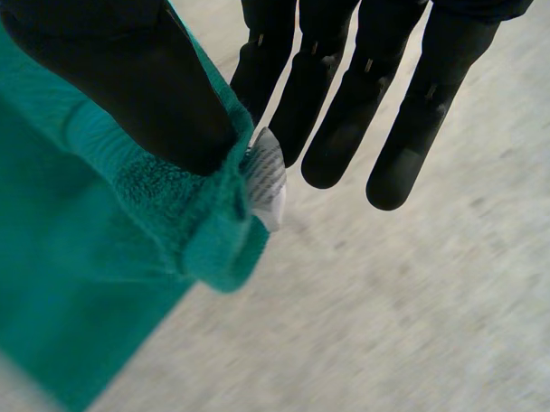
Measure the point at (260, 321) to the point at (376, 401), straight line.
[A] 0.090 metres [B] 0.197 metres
[B] 0.197 metres
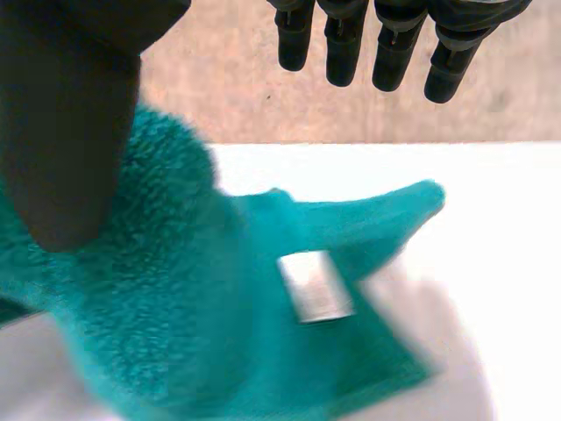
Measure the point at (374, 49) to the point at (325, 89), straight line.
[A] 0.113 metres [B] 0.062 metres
[A] 0.113 metres
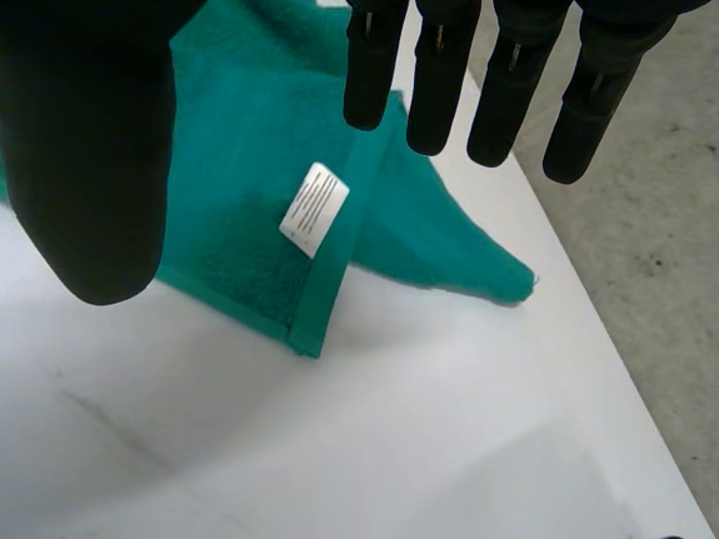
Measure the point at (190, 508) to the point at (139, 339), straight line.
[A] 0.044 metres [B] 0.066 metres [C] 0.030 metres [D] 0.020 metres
[B] 0.066 metres
